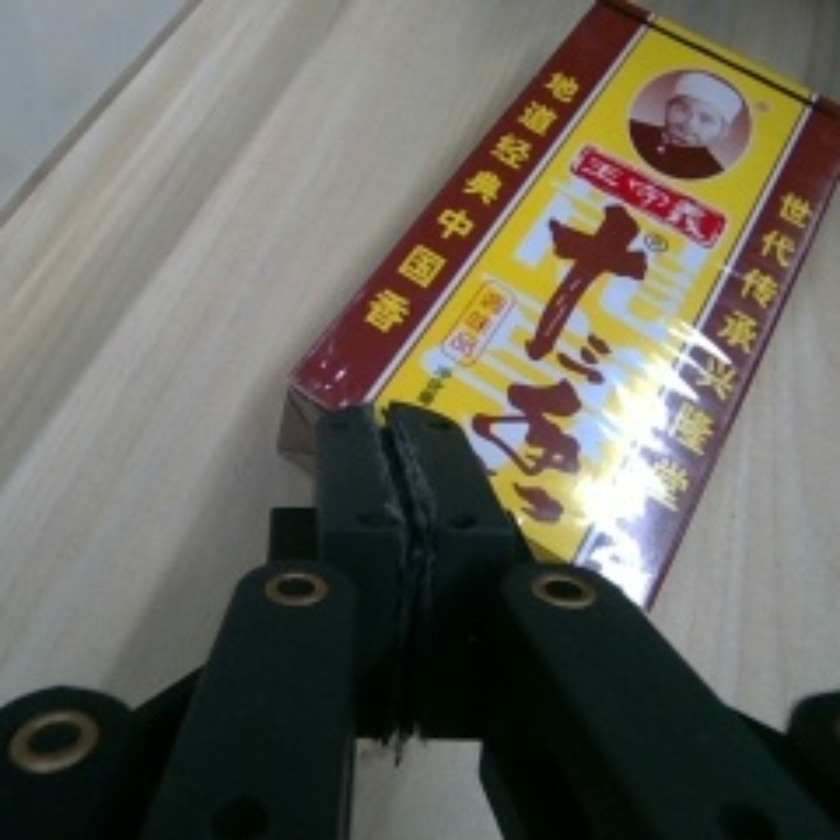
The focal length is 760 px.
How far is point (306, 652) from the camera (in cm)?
6.2
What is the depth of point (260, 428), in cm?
13.1
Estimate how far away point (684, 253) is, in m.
0.124
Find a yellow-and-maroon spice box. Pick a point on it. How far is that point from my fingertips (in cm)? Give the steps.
Where the fingertips would meet: pixel (384, 463), depth ≈ 11.2 cm
Yellow-and-maroon spice box: pixel (565, 309), depth ≈ 11.7 cm
Ahead = object depth - fingertip depth = 11.7 - 11.2 = 0.5 cm
Right of the fingertips ≈ 2.9 cm
Down from the fingertips ≈ -2.4 cm
Total distance = √(ahead² + right² + down²) = √(0.5² + 2.9² + (-2.4)²) = 3.8 cm
